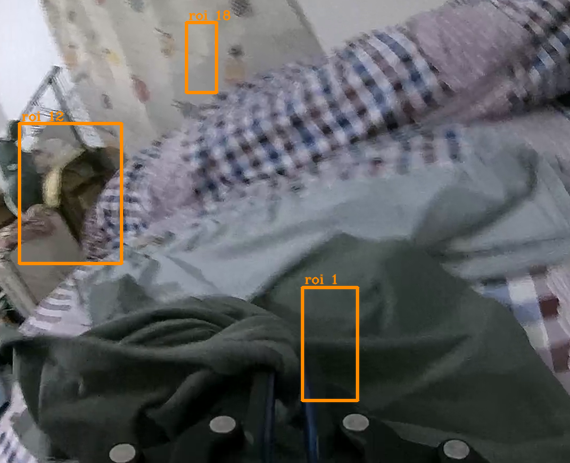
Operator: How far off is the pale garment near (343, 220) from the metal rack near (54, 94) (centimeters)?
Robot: 178.9 centimetres.
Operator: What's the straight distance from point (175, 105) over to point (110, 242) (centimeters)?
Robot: 67.6 centimetres.
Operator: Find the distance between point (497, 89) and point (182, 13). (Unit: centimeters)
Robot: 118.7 centimetres.
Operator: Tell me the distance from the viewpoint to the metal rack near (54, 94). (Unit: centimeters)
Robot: 135.4 centimetres.
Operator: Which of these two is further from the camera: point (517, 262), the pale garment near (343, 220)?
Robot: The pale garment near (343, 220).
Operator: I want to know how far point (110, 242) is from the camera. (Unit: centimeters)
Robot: 101.1 centimetres.
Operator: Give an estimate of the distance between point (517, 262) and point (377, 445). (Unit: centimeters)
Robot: 27.4 centimetres.
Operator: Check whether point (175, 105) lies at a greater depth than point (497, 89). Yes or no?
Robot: Yes.
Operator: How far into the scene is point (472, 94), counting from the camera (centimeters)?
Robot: 55.9 centimetres.
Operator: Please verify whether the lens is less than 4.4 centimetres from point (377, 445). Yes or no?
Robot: No.
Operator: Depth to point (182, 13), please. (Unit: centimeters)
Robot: 109.2 centimetres.
